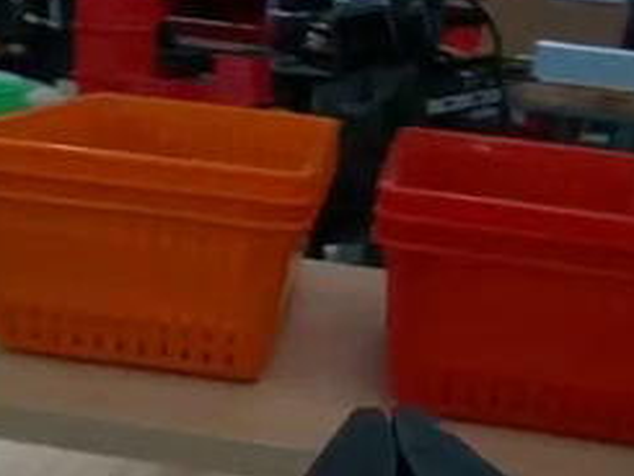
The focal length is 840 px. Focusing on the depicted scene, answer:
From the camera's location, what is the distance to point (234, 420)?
24.4 centimetres

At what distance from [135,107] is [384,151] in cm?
21.9

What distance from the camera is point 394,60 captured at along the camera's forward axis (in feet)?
2.012

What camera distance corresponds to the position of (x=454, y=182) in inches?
14.55

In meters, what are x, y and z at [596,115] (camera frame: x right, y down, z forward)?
(0.768, -0.333, 2.334)

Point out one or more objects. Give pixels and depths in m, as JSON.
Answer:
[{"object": "baskets", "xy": [135, 226], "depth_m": 0.246}]

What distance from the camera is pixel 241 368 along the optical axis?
0.267 m

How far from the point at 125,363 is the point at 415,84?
0.367m

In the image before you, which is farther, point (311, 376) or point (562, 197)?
point (562, 197)

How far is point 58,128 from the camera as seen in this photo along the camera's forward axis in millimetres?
337

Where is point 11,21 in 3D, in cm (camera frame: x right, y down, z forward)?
(-118.1, -82.8, 332.2)

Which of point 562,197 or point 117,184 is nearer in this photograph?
point 117,184

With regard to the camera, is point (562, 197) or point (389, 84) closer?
point (562, 197)

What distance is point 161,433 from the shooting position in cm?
23.6

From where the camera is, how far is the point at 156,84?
2.364 m

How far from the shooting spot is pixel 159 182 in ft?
0.793

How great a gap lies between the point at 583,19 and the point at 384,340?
103.11 inches

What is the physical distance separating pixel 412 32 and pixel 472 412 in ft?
1.370
